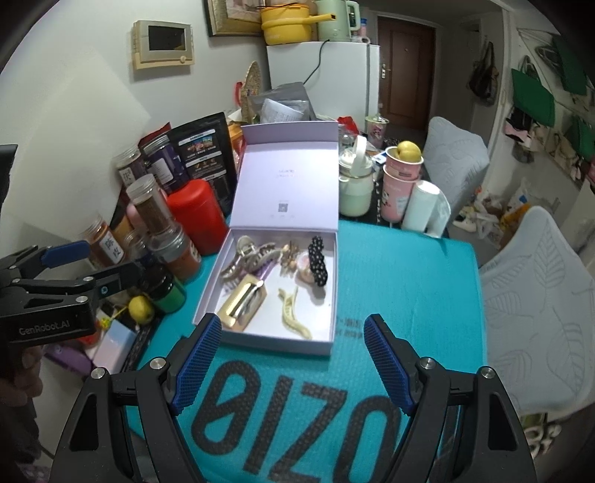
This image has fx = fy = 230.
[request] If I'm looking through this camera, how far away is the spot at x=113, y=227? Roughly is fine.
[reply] 0.36 meters
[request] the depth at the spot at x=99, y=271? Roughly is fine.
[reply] 0.11 meters
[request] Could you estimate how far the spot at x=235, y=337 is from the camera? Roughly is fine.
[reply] 0.34 meters
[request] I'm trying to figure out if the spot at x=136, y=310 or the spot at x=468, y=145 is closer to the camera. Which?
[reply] the spot at x=136, y=310
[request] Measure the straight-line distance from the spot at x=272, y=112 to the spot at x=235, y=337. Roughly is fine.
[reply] 0.60 meters
